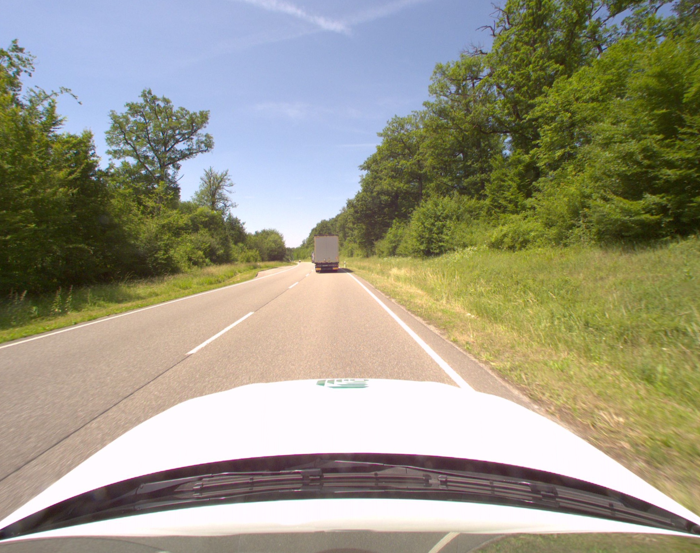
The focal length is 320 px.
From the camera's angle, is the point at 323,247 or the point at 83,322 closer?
the point at 83,322

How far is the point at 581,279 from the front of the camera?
9.27 metres

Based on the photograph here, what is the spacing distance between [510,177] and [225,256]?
127 ft

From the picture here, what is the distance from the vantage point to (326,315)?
8.52 metres

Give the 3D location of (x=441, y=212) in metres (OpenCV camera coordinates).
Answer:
(7.61, -5.34, 27.01)

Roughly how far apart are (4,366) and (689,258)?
1308 centimetres

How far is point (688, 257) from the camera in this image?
7468 mm

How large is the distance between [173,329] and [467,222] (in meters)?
22.6

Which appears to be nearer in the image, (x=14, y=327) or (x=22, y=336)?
(x=22, y=336)

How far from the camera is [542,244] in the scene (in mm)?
15420

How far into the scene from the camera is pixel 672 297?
6340 mm

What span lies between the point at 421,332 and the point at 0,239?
15408 millimetres

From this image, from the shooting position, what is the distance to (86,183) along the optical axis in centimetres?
1837

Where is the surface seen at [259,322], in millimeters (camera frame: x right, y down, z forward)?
(-2208, 1083, 7840)

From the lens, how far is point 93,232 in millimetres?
19097

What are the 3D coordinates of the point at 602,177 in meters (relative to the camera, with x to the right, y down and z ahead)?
(9.86, -3.84, 12.86)

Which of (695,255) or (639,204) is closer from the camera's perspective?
(695,255)

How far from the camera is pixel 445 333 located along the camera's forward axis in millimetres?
6435

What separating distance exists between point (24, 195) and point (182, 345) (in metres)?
12.9

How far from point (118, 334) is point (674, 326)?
10.3 meters

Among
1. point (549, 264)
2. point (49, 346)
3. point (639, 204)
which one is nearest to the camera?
point (49, 346)

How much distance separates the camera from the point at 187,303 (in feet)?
38.2

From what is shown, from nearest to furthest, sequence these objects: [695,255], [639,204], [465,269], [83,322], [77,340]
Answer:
[77,340] < [695,255] < [83,322] < [639,204] < [465,269]
